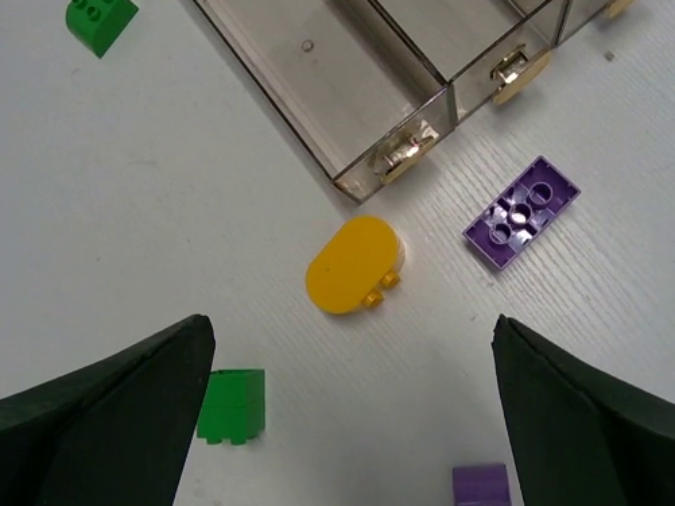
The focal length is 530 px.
Does the purple lego at column 540, row 194 come after or before the image centre in a left-to-right scan? Answer: After.
If I'm facing the camera, should I look to my left or right of the small green studded plastic brick at column 100, row 12 to find the purple lego at column 540, row 194? Answer: Left.
Which direction, left or right, would you tug the small green studded plastic brick at column 100, row 12 to get it farther from the middle of the image? Answer: Left.
